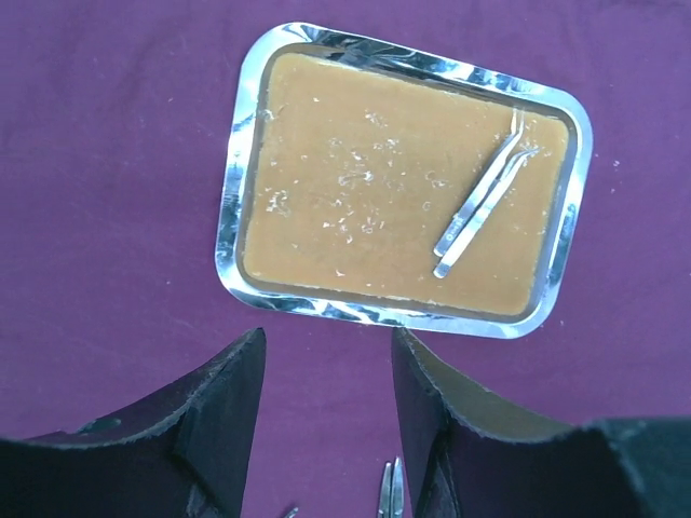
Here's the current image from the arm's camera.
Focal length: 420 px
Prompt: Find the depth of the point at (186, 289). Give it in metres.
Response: 0.292 meters

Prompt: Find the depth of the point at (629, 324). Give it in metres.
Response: 0.364 meters

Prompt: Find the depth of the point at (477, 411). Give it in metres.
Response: 0.076 meters

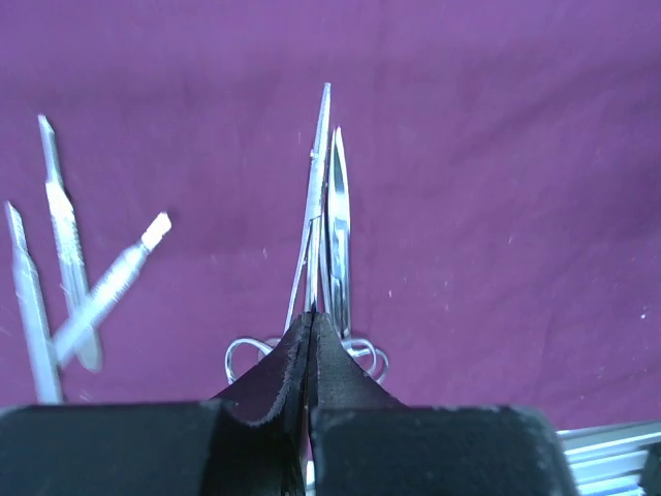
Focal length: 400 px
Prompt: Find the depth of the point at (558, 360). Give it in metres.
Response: 0.274 meters

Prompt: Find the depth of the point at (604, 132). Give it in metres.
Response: 0.211 meters

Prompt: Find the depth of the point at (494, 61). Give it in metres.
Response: 0.189 meters

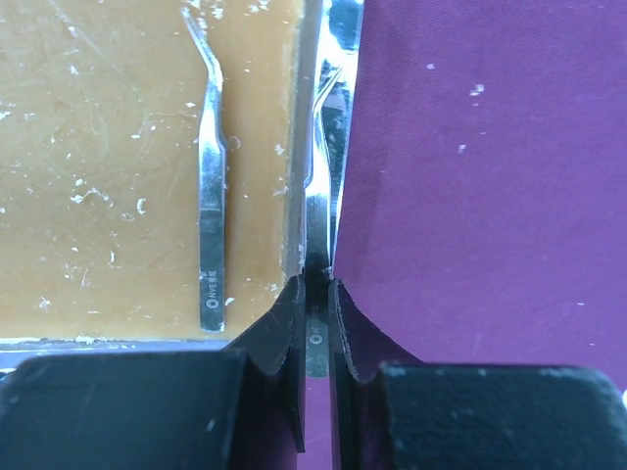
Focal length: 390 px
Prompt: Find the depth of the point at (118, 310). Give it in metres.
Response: 0.155 meters

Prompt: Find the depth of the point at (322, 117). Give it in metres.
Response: 0.124 meters

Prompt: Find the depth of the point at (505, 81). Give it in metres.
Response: 0.142 meters

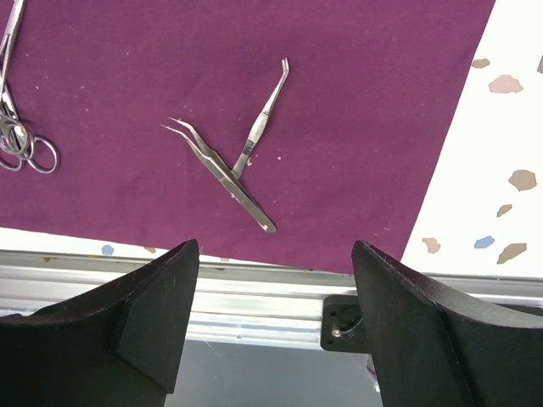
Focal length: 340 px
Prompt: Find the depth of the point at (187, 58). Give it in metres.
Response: 0.216 meters

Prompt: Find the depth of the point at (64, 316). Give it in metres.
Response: 0.067 meters

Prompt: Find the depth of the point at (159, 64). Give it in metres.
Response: 0.220 meters

